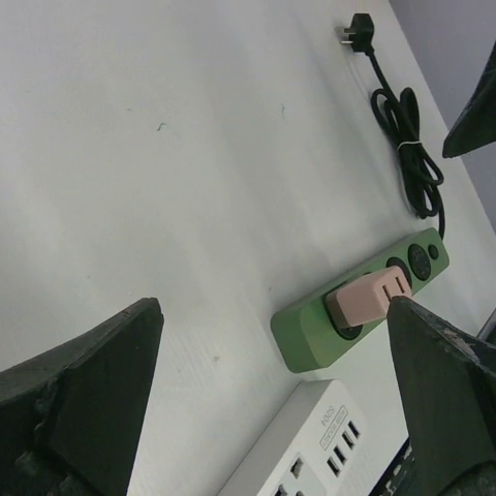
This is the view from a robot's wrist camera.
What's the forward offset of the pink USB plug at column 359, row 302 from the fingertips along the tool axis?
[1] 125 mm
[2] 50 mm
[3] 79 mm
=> [3] 79 mm
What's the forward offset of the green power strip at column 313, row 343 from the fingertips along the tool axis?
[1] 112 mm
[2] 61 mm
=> [2] 61 mm
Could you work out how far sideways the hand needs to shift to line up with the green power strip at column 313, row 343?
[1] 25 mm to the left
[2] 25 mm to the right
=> [2] 25 mm to the right
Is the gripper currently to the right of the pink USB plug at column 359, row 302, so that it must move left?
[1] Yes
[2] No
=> [2] No
